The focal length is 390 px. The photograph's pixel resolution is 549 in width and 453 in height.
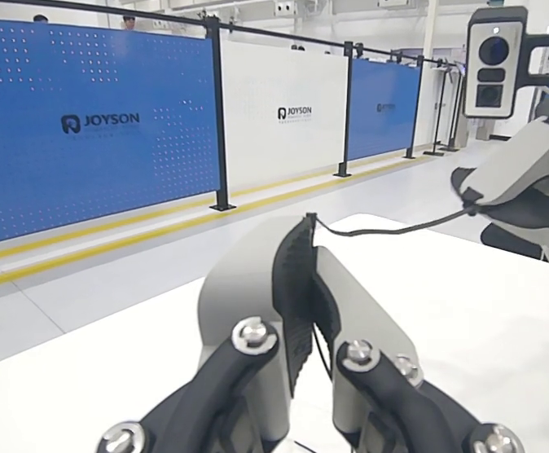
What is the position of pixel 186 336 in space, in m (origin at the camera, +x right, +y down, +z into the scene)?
(-0.091, 0.115, 0.404)

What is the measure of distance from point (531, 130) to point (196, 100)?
2.370 metres

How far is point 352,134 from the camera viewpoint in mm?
3627

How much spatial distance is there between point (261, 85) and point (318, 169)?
100.4 centimetres

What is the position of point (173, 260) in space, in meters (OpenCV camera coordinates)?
(-0.492, 0.168, 1.946)

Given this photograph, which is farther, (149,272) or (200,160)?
(200,160)

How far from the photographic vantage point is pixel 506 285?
493 millimetres

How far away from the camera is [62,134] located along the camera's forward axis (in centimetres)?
187.0

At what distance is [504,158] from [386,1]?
19.487 ft

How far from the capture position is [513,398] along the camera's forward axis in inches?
12.33

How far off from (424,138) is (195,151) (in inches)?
121.90

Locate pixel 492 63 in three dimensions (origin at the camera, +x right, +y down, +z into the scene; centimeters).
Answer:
(14.4, -10.8, 25.1)

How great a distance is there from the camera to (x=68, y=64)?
1828 mm

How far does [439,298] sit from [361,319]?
420 millimetres

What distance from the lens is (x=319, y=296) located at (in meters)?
0.110

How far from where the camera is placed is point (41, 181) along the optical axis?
6.068 ft

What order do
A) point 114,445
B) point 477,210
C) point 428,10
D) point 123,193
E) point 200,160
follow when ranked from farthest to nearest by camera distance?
point 428,10 > point 200,160 > point 123,193 > point 477,210 > point 114,445

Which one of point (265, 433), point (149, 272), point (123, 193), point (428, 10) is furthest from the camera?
point (428, 10)

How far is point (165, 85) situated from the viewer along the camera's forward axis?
2203 millimetres

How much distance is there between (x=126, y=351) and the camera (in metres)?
0.385

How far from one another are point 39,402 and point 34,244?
1935 mm

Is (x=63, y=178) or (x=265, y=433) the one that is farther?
(x=63, y=178)

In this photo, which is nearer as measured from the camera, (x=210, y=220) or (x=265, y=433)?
(x=265, y=433)
